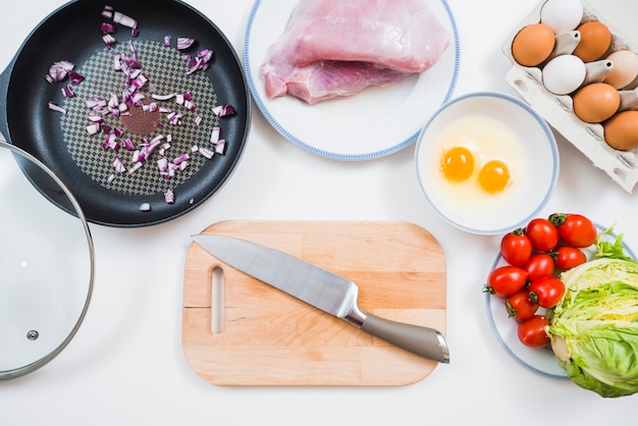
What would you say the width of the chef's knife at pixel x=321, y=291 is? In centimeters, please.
4.2 centimeters
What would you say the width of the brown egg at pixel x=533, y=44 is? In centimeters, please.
4.2 centimeters
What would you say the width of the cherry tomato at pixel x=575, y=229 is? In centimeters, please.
3.6 centimeters
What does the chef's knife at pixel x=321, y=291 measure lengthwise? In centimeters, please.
31.8 centimeters
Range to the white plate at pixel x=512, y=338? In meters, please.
1.031 meters
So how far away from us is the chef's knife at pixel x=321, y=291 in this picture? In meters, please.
1.025 meters
